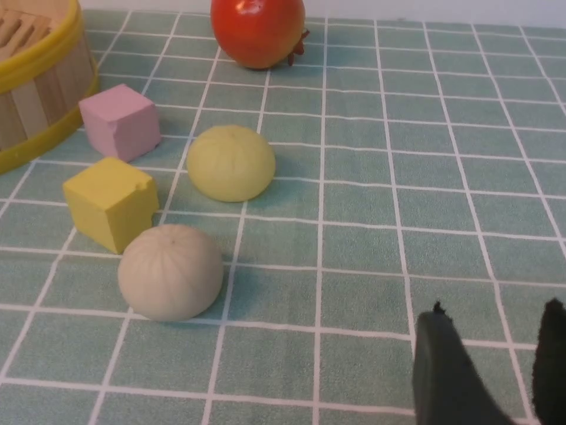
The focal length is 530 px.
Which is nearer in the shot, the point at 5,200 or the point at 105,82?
the point at 5,200

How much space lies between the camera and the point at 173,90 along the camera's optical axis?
1.472ft

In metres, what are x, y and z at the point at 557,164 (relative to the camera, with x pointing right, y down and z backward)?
(0.191, -0.033, -0.375)

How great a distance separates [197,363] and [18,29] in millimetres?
334

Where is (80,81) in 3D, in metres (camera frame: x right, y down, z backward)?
(-0.149, -0.096, -0.398)

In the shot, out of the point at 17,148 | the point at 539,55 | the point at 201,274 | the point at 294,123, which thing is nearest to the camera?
the point at 201,274

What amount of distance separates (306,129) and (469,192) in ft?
0.421

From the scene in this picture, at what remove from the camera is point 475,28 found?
53.5cm

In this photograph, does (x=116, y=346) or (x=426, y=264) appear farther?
(x=426, y=264)

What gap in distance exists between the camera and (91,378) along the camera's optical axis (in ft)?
0.833

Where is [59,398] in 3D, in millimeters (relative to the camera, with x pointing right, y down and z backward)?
(-103, 86, -247)

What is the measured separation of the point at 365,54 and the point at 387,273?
266 millimetres

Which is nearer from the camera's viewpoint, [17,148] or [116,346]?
[116,346]

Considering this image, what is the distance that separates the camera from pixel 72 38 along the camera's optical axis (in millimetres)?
376

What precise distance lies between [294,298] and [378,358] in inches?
2.16

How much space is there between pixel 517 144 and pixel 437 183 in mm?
81

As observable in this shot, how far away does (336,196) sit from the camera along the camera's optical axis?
1.149 ft

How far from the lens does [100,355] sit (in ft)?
0.864

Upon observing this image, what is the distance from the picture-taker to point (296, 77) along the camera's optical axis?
0.465 m

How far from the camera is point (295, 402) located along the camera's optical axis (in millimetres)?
245

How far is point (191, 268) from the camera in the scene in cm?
25.7

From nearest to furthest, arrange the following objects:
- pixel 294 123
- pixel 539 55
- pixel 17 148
pixel 17 148 < pixel 294 123 < pixel 539 55

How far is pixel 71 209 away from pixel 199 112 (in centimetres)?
14.6
